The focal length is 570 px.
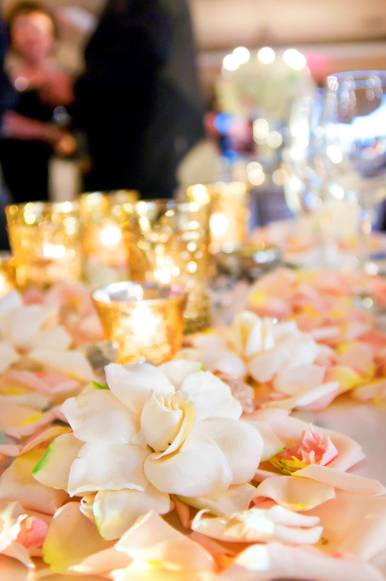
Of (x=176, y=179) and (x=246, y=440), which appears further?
(x=176, y=179)

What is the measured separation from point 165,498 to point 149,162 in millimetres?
1804

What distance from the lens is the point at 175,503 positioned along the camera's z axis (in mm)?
288

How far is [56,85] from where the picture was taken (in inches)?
101

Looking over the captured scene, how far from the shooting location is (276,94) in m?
3.29

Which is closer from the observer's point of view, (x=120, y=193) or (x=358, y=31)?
(x=120, y=193)

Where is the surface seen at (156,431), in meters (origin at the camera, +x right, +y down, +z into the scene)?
(-0.02, 0.07, 0.28)

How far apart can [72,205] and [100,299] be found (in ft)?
1.04

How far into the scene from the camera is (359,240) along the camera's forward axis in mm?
757

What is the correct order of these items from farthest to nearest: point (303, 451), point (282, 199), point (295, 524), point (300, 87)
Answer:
point (300, 87)
point (282, 199)
point (303, 451)
point (295, 524)

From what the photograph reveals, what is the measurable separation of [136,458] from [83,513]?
1.3 inches

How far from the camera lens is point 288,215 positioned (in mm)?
1938

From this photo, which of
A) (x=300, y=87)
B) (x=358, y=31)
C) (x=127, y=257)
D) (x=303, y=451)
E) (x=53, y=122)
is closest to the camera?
(x=303, y=451)

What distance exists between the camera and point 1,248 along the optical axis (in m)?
1.57

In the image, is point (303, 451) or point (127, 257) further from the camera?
point (127, 257)

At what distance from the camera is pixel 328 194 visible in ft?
3.56

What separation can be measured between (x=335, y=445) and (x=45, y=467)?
0.52ft

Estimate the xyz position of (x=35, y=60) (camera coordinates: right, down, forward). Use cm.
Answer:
(-75, -109, 267)

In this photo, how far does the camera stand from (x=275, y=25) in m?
8.73

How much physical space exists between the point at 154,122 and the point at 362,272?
4.45 feet

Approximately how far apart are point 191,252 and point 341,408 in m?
0.22

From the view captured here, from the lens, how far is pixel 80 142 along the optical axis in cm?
235

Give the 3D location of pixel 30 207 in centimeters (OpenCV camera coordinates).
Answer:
(-20, -10, 70)
